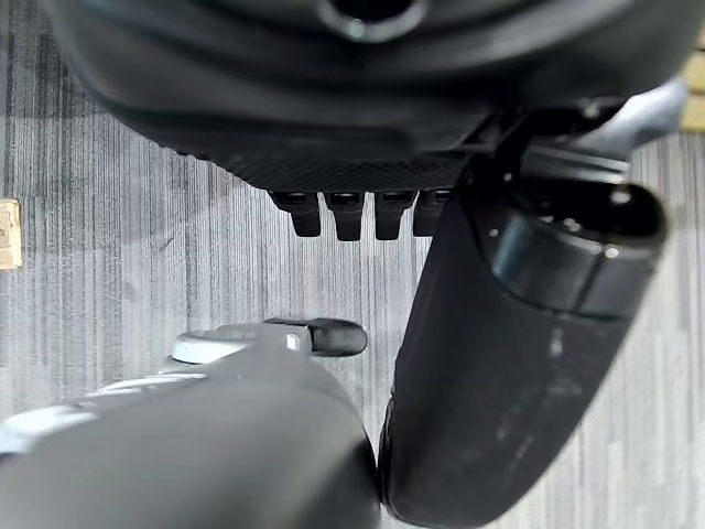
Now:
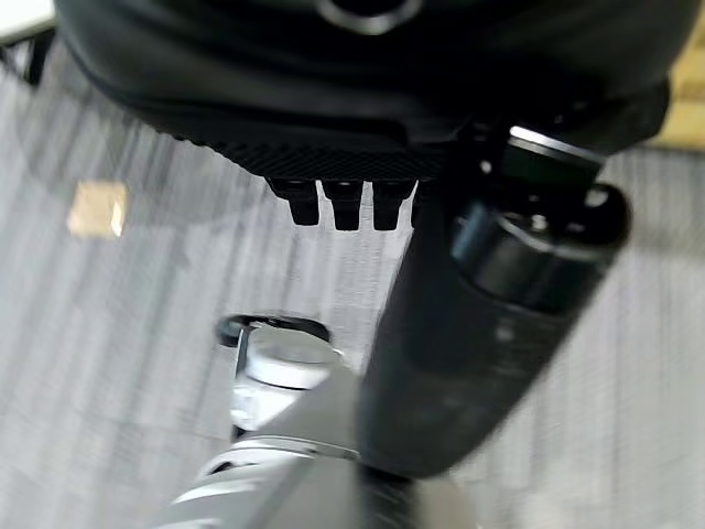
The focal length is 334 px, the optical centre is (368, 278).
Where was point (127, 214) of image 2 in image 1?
[27, 238]
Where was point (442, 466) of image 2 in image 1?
on the gripper
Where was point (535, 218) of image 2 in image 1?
on the gripper
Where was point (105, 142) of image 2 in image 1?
out of view
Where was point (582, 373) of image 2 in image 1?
hidden
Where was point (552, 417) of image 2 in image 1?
hidden
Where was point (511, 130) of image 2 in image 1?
moved
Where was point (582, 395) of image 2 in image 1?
hidden
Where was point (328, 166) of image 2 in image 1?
on the gripper
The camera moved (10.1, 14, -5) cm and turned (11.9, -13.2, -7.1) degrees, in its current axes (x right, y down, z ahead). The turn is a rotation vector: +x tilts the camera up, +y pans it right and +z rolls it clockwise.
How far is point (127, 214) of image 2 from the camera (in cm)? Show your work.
In image 1: (27, 238)
Lens distortion: small
Without the rotation = (27, 238) rotated by (-11.9, 13.2, 7.1) degrees = (161, 278)
Disparity in y = 278 - 214 = 64 px
Pixels from centre = 278 - 278 = 0 px
Depth = (focal length · move down - pixels from centre · move ahead) / disparity = (334 · 14 - 0 · (-5)) / 64 = (4676 - 0) / 64 = 4676 / 64 = 73.1 cm
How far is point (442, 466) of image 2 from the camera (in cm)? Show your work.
In image 1: it moves with the camera, so can't triangulate
Depth by eye ≈ 8.3 cm
